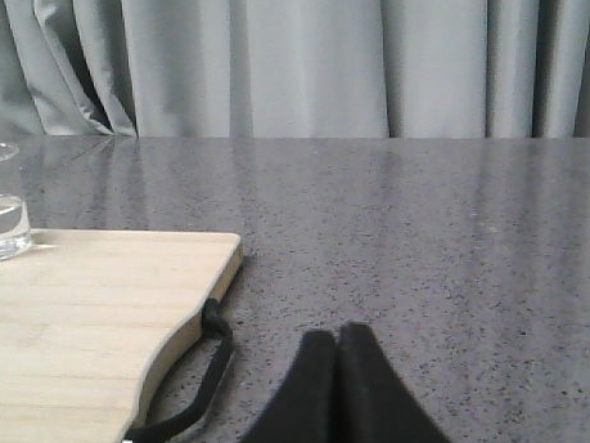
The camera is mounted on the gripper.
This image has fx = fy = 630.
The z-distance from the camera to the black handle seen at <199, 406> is 26.3 centimeters.
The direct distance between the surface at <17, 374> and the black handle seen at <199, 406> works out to 7.9 centimeters.
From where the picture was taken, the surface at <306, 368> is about 9.7 centimeters away.
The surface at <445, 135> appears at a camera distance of 71.1 centimeters.
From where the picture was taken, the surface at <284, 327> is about 33.8 centimeters away.
